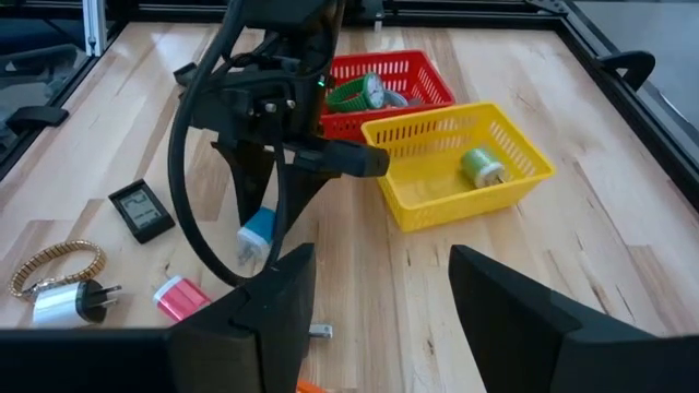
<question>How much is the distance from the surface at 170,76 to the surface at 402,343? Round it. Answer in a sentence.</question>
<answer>In the real scene, the surface at 170,76 and the surface at 402,343 are separated by 18 in, point to point.</answer>
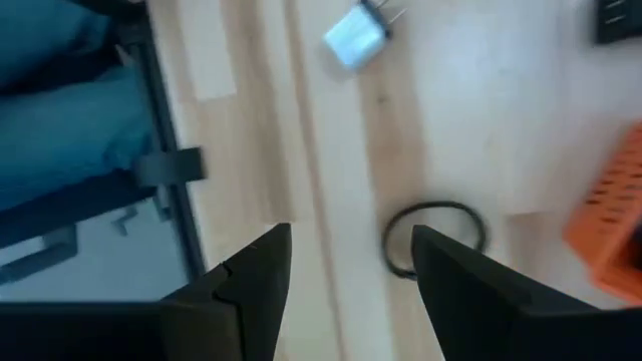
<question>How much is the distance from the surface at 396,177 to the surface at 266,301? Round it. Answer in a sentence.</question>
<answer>In the real scene, the surface at 396,177 and the surface at 266,301 are separated by 7 in, point to point.</answer>
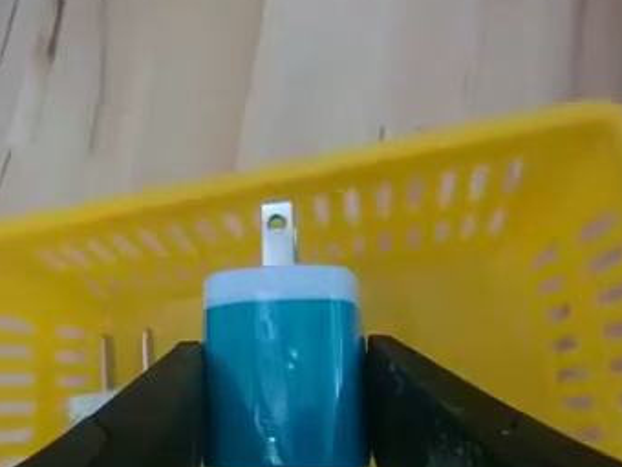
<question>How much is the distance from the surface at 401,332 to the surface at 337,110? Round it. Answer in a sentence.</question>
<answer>In the real scene, the surface at 401,332 and the surface at 337,110 are separated by 3 in, point to point.</answer>
